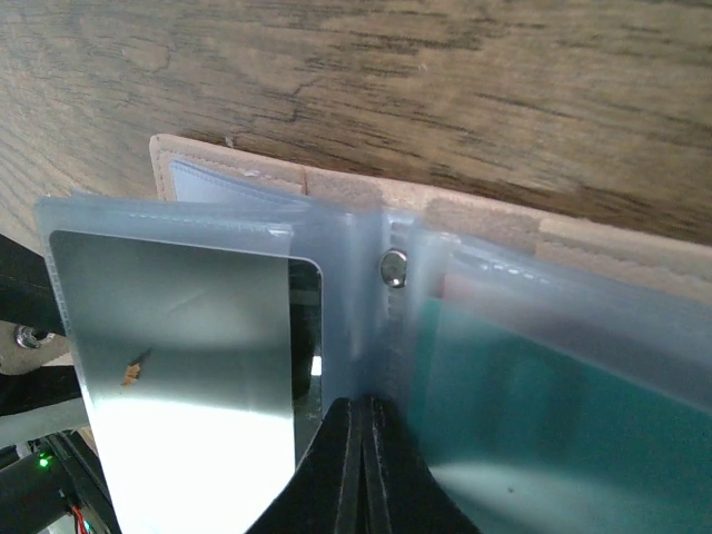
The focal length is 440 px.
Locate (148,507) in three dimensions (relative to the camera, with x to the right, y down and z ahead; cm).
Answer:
(-5.3, 6.3, 11.2)

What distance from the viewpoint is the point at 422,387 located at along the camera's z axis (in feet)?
0.260

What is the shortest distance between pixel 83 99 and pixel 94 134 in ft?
0.036

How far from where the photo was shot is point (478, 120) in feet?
0.207

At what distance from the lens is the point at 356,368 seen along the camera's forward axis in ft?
0.272

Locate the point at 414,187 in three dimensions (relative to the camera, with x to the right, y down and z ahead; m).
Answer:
(0.010, -0.013, 0.073)

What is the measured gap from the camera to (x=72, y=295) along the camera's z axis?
0.087 metres

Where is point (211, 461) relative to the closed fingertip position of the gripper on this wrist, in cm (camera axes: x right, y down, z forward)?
(-3.3, 0.9, 0.2)

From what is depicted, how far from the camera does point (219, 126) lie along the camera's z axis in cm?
10.2

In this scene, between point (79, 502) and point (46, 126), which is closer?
point (46, 126)

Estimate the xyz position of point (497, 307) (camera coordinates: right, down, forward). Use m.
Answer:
(0.022, 0.006, 0.066)

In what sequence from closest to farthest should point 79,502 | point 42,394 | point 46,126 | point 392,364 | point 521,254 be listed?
point 521,254
point 392,364
point 42,394
point 46,126
point 79,502

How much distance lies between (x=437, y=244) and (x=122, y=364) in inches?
2.76

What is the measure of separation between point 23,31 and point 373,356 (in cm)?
17.4

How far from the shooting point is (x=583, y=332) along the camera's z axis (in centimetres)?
5.9

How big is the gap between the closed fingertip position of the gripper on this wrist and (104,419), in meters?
0.060

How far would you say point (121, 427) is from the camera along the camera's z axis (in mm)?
100

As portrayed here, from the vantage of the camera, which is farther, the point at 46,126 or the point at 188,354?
the point at 46,126

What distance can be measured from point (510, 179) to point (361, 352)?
1.60 inches

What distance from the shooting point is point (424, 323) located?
0.075 m

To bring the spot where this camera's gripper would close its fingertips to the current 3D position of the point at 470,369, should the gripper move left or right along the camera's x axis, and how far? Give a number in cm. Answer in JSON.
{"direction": "right", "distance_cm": 1.8}

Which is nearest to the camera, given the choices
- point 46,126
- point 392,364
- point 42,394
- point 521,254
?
point 521,254

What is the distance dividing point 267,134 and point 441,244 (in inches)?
1.81

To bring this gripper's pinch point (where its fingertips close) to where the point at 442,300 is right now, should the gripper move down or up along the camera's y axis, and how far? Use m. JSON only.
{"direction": "up", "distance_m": 0.029}

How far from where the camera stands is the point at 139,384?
9.2 cm

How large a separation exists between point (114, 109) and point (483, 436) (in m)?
0.135

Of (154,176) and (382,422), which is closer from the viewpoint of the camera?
(382,422)
